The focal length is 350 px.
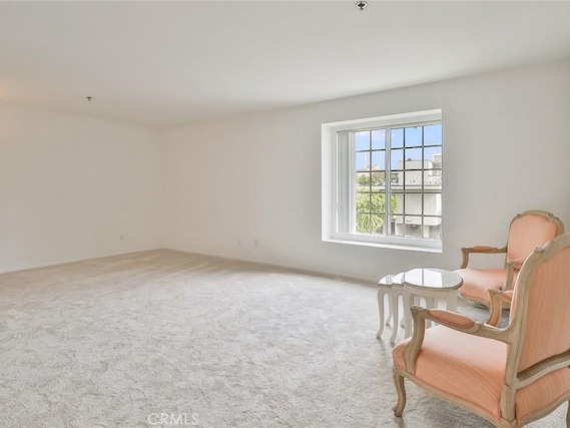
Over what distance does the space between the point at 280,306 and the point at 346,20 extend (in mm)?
2614

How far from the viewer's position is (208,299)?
381 centimetres

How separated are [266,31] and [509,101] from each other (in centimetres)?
258

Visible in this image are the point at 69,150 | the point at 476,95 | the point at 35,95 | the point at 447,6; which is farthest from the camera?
the point at 69,150

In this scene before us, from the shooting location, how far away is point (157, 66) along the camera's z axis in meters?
3.43

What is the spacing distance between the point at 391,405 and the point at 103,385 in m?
1.71

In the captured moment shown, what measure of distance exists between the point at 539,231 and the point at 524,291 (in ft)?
7.28

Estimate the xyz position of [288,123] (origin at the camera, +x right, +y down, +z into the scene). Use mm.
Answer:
(45, -1355, 5211)

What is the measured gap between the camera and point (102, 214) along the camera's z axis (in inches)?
246

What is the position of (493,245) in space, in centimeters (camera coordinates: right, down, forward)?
(222, 33, 368)

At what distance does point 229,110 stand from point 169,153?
216 centimetres

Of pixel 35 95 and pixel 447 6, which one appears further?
pixel 35 95

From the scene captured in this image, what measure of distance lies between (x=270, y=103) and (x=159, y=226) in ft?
12.2

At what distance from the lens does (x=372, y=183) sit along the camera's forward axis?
4.78 meters

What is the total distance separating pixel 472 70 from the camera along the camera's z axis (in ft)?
11.6

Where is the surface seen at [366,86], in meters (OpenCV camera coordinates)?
(0.96, -1.51, 4.11)

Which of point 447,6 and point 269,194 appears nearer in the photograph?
point 447,6

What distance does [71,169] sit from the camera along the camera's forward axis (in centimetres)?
581

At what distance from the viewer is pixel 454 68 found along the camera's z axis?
3.48m

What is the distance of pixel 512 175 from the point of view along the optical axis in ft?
11.6

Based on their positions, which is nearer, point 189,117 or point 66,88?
point 66,88

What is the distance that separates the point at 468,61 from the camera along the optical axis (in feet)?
10.8

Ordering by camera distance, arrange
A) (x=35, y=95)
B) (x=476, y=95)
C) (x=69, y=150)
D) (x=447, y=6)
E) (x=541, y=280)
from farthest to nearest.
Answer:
(x=69, y=150)
(x=35, y=95)
(x=476, y=95)
(x=447, y=6)
(x=541, y=280)
